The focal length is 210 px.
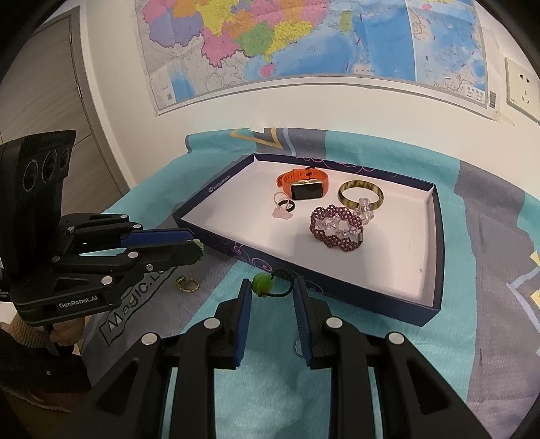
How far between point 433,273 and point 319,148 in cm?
30.5

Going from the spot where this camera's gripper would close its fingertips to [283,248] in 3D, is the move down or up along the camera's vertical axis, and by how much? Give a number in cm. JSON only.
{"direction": "up", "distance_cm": 2.1}

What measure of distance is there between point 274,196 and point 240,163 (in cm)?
9.6

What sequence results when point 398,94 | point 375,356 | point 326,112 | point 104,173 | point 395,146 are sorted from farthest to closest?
point 104,173, point 326,112, point 395,146, point 398,94, point 375,356

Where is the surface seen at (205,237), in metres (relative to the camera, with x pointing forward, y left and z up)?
(0.223, 0.073, -0.004)

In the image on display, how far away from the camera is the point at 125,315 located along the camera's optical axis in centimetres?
17.7

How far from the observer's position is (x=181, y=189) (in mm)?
365

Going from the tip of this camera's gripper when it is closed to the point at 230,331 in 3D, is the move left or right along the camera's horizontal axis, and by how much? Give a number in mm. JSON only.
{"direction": "left", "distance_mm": 18}

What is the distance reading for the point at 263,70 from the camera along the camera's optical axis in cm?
32.4

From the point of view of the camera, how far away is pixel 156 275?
0.710 ft

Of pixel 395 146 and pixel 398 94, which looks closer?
pixel 398 94

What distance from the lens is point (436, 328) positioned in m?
0.117

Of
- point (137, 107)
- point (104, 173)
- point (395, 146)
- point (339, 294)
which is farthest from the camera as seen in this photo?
point (104, 173)

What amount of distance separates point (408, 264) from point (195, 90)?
0.607 m

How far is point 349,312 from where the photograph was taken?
0.497 feet

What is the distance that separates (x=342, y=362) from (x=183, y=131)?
2.363 feet

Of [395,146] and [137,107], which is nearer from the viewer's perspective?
[395,146]

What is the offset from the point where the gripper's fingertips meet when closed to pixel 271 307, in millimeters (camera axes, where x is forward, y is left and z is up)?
(40, 1, -27)

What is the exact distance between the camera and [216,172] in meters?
0.391

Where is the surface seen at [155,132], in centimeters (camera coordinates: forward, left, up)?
(68.0, 47.8, 41.4)

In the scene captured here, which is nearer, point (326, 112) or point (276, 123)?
point (326, 112)

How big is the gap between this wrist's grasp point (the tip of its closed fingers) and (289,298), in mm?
50

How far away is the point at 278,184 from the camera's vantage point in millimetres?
293

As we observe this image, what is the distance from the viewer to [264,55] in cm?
29.8

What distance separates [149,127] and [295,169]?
2.472ft

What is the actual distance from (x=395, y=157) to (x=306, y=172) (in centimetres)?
16.3

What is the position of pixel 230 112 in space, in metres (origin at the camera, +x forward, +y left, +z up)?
(0.442, 0.101, 0.298)
